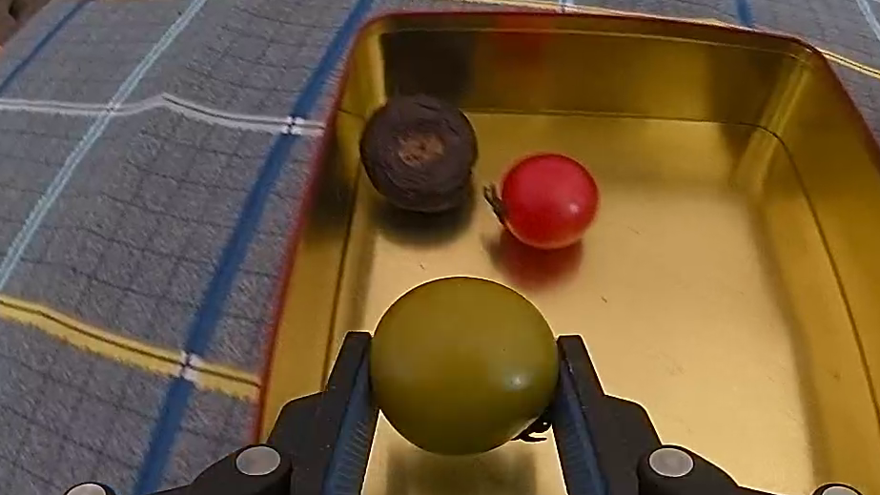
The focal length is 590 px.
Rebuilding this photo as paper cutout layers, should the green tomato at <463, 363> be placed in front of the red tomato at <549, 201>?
yes
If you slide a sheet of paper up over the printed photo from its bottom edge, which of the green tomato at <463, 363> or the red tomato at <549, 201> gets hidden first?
the green tomato
